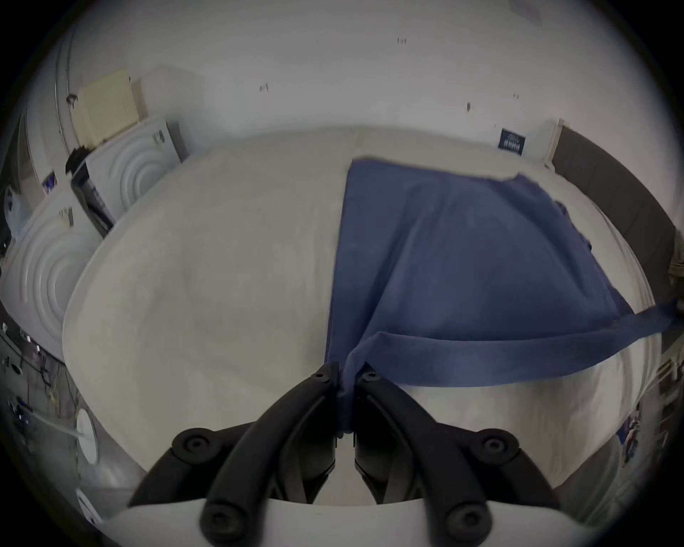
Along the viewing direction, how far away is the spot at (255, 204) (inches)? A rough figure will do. 13 inches
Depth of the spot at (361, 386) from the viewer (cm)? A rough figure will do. 8 centimeters
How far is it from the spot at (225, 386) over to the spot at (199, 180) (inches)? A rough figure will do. 23 inches
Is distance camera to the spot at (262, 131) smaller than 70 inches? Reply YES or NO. YES
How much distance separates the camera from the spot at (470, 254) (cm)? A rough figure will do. 23 centimeters
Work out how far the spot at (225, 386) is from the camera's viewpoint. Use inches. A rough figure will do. 6 inches
